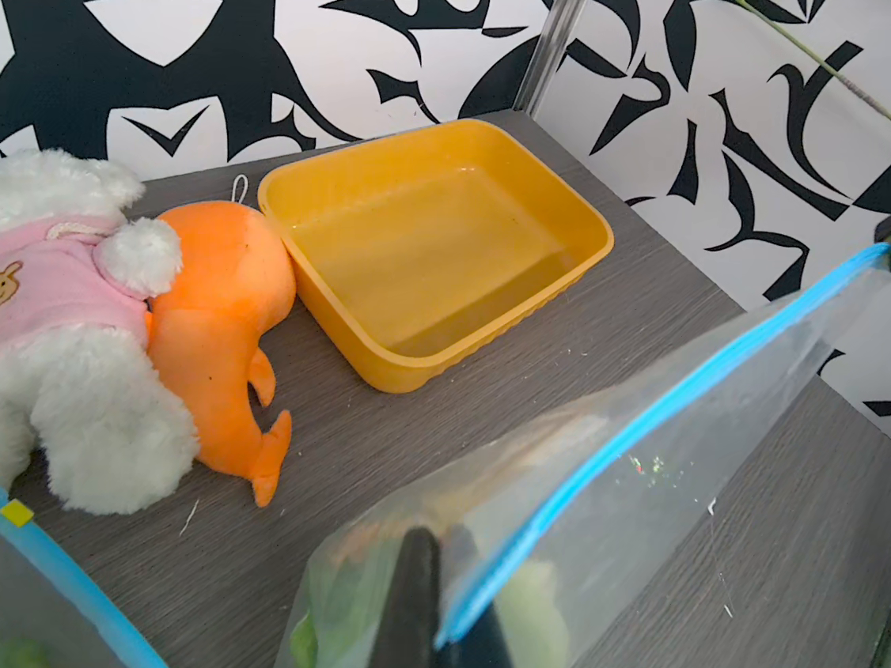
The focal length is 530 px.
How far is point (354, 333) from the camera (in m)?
0.413
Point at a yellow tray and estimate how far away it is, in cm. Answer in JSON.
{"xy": [426, 248], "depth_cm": 59.5}
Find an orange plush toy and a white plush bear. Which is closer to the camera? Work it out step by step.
Orange plush toy: at (221, 311), depth ≈ 38.6 cm
White plush bear: at (39, 331), depth ≈ 31.8 cm
Comparison: 31.8 < 38.6
Answer: white plush bear
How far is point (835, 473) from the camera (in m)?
0.557
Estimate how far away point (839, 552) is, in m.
0.492
